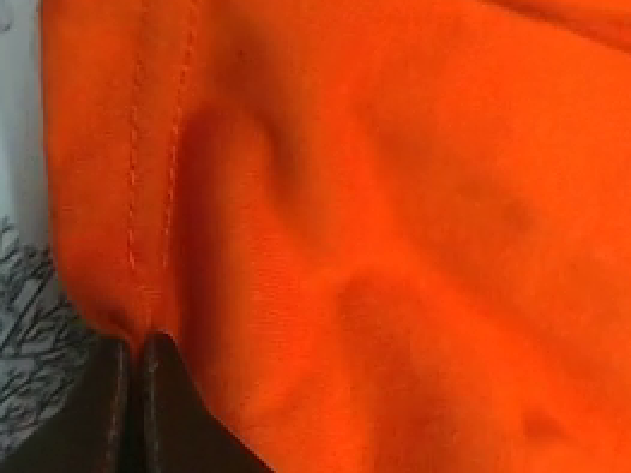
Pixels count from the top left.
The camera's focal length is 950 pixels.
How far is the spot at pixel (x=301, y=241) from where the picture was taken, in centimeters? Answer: 14.7 cm.
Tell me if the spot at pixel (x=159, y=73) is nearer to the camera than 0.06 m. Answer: Nope.
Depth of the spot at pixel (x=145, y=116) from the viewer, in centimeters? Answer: Around 13.8 cm.
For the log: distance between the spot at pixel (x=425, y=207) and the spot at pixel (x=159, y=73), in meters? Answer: Approximately 0.047 m.
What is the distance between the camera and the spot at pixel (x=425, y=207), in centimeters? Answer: About 15.3 cm from the camera.
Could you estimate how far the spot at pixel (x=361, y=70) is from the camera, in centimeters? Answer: That's 14.4 cm.
